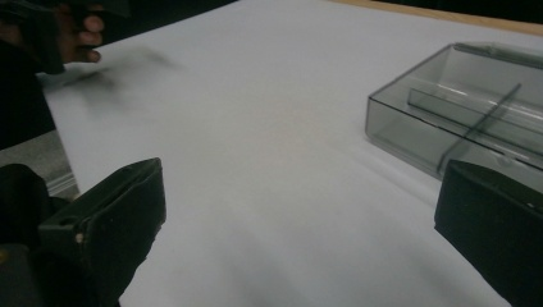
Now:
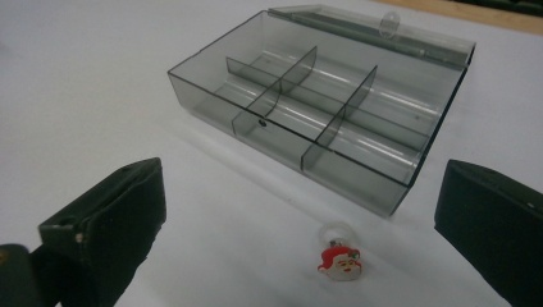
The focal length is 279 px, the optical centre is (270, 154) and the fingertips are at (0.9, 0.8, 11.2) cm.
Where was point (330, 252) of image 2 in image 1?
out of view
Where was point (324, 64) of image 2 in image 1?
[523, 104]
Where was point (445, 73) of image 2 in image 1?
out of view
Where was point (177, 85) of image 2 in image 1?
[375, 110]
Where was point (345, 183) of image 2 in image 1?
out of view
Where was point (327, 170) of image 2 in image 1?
out of view
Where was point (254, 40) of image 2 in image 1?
[435, 73]
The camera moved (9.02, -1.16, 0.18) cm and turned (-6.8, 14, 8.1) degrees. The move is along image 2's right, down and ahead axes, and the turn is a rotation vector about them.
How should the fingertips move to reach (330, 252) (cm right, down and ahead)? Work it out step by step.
In image 1: out of view, so can't triangulate
Depth by eye ≈ 14.2 cm
Right of the camera = (x − centre x) × depth / focal length = (330 − 270) × 14.2 / 279 = 3.1 cm
Down from the camera = (y − centre y) × depth / focal length = (252 − 154) × 14.2 / 279 = 5.0 cm
From the fingertips = (right, down, depth) − fingertips = (3.1, 5.0, 14.2) − (0.9, 0.8, 11.2) = (2.2, 4.2, 3.0) cm
Between the fingers? no
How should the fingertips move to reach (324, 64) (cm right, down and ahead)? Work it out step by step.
In image 1: (523, 104)
Lens distortion: small
Without the rotation = (523, 104) rotated by (6.8, -14, -8.1) degrees = (416, 53)
Shift in x = 416 − 324 = 92 px
Pixels from centre = 416 − 270 = 146 px
Depth = (focal length × move right − pixels from centre × move ahead) / shift = (279 × 9.02 − 146 × 0.18) / 92 = (2516.58 − 26.28) / 92 = 2490.3 / 92 = 27.1 cm
Right of the camera = (x − centre x) × depth / focal length = (324 − 270) × 27.1 / 279 = 5.2 cm
Down from the camera = (y − centre y) × depth / focal length = (64 − 154) × 27.1 / 279 = -8.7 cm
From the fingertips = (right, down, depth) − fingertips = (5.2, -8.7, 27.1) − (0.9, 0.8, 11.2) = (4.3, -9.5, 15.9) cm
Between the fingers? no
